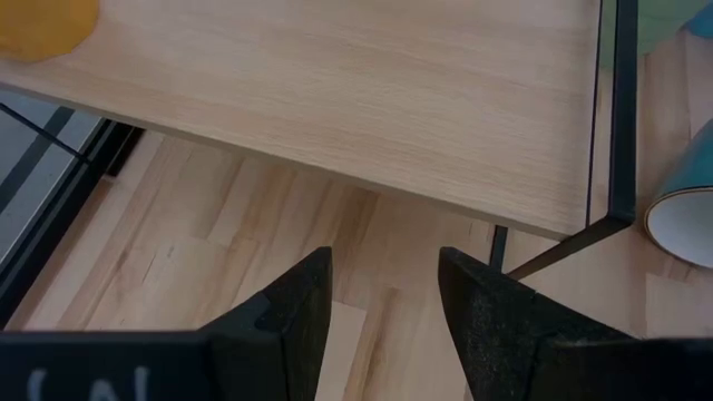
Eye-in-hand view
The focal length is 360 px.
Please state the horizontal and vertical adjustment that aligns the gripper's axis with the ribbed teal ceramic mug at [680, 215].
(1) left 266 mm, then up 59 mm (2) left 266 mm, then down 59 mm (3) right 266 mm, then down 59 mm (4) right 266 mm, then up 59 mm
(3) right 266 mm, then down 59 mm
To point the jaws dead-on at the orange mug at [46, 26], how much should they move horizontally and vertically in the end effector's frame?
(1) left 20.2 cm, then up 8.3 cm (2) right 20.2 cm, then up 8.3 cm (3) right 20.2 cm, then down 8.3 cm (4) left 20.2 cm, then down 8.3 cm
(1) left 20.2 cm, then up 8.3 cm
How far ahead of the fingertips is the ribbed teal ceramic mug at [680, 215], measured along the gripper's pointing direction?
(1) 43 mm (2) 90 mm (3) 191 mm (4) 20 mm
(3) 191 mm
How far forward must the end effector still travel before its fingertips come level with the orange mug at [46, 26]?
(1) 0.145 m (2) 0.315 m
(1) 0.145 m
